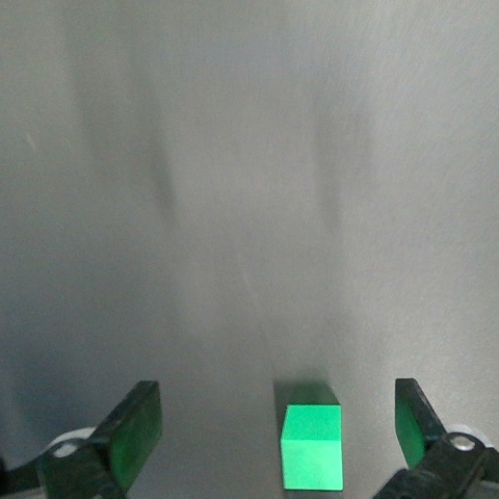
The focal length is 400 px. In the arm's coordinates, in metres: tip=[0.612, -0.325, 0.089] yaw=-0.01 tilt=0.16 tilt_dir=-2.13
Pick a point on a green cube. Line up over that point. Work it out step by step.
Green cube: pixel (313, 448)
Where the gripper would land: (299, 322)
Gap right in the picture ≈ 0.011 m
Gap up in the picture ≈ -0.061 m
Picture right, in the arm's axes = (cos(yaw), sin(yaw)) = (cos(-0.01), sin(-0.01)) = (1.000, -0.010)
Picture up, in the arm's axes = (-sin(yaw), cos(yaw)) = (0.010, 1.000)
Move = gap right × picture right + gap up × picture up = 0.011 × (1.000, -0.010) + (-0.061) × (0.010, 1.000) = (0.010, -0.061) m
Target = tip + move = (0.612, -0.325) + (0.010, -0.061) = (0.622, -0.386) m
Distance to move = √(0.010² + (-0.061)²) = 0.062 m
Lined up already (within 0.02 m)? 0.062 ≥ 0.02, so no
